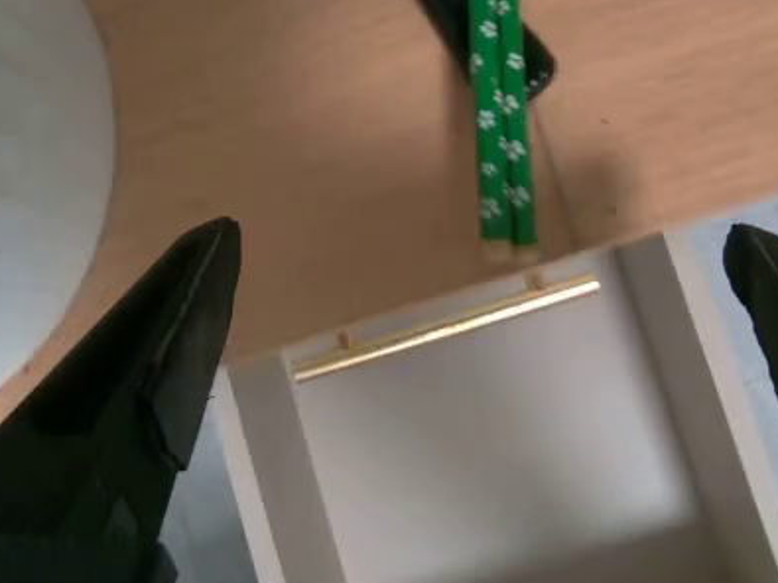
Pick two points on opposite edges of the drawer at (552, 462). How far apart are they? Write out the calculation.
Physical span ≈ 36.1 cm
Edge pixels: (248, 543), (747, 411)
Apparent span = √((747 - 248)² + (543 - 411)²) = 516 px
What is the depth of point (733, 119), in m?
0.18
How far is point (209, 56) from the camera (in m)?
0.20
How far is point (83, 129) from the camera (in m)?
0.19
